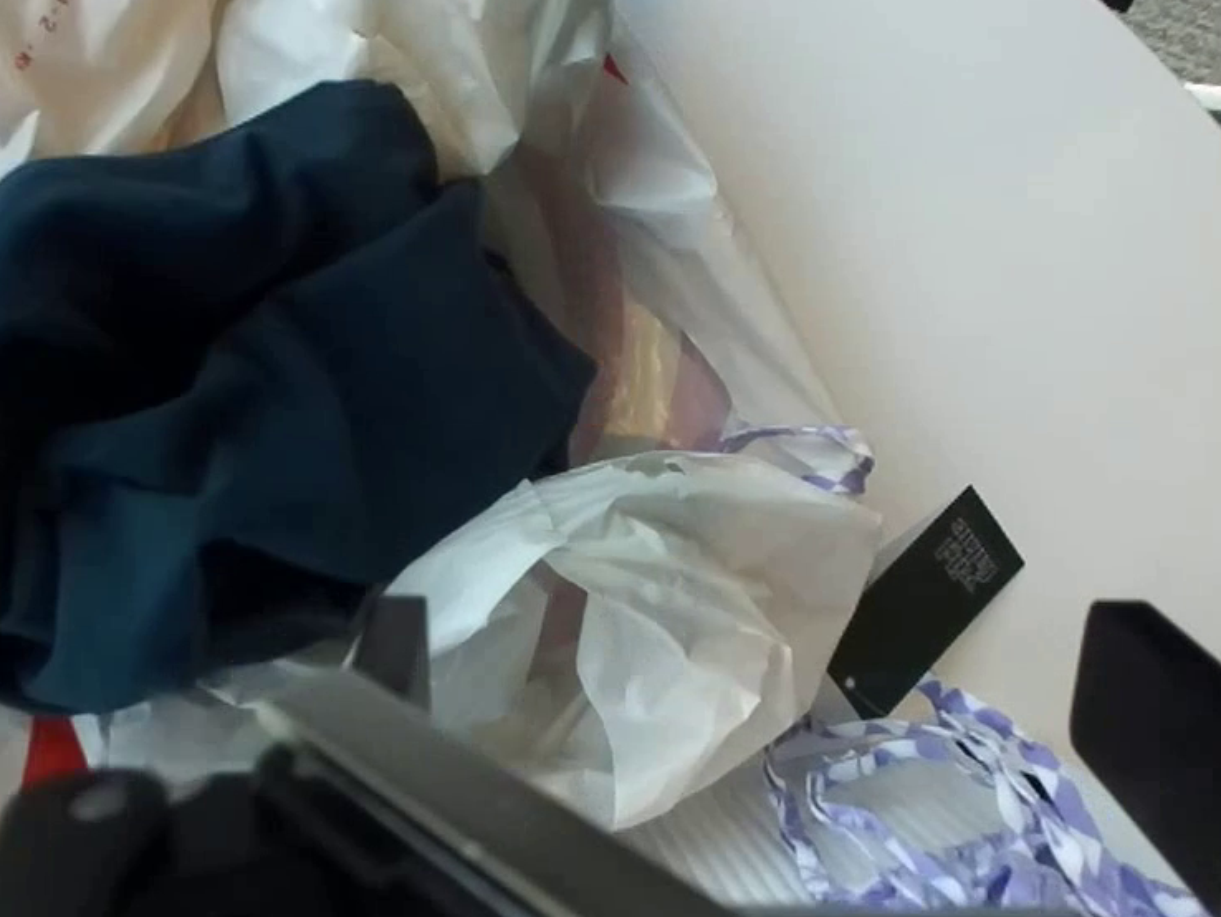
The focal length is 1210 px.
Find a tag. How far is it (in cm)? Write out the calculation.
Location: (932, 601)
Endpoints: (843, 687), (993, 519)
Span in pixels = sqrt((993 - 843)**2 + (687 - 519)**2) = 225 px
Physical span ~ 8.6 cm
Distance = focal length * physical span / span in pixels = 1210 * 8.6 / 225 = 46.2 cm
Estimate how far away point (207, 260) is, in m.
0.308
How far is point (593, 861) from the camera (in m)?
0.085
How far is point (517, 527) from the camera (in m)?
0.329
